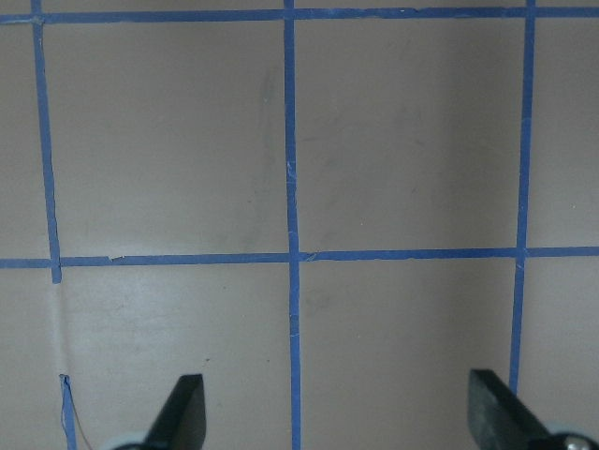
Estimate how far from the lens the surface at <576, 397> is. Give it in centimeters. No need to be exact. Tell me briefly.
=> Roughly 48cm.
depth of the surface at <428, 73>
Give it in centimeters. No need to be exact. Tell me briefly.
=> Estimated at 43cm.
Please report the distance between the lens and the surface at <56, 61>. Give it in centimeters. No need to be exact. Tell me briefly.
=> Depth: 42cm.
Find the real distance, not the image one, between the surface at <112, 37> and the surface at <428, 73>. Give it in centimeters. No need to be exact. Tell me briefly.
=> Approximately 31cm.
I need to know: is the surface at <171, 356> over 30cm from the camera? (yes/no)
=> Yes.
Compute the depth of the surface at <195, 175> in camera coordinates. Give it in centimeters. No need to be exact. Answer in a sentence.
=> That's 44cm.
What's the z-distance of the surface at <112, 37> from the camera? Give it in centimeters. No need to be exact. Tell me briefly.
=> 42cm from the camera.
